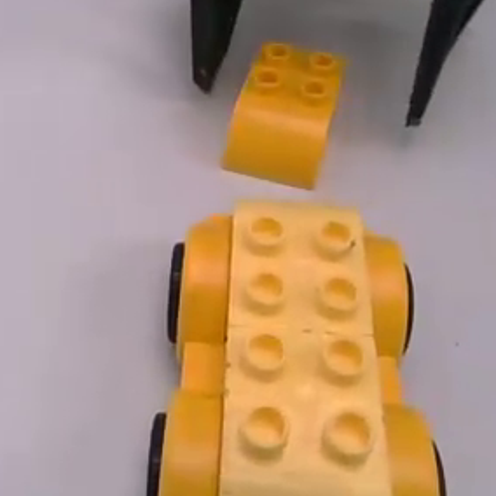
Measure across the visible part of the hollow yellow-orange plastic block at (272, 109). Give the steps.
Physical size ≈ 3.1 cm
Edges: (237, 101), (329, 124)
Apparent size = √((329 − 237)² + (124 − 101)²) = 95 px
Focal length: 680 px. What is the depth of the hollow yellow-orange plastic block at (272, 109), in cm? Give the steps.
Distance = focal length × physical size / apparent size = 680 × 3.1 / 95 = 22.2 cm
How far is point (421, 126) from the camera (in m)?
0.254
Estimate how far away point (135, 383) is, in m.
0.179
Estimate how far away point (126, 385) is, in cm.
17.9
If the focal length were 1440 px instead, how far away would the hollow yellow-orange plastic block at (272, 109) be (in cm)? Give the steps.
Distance = focal length × physical size / apparent size = 1440 × 3.1 / 95 = 47.0 cm
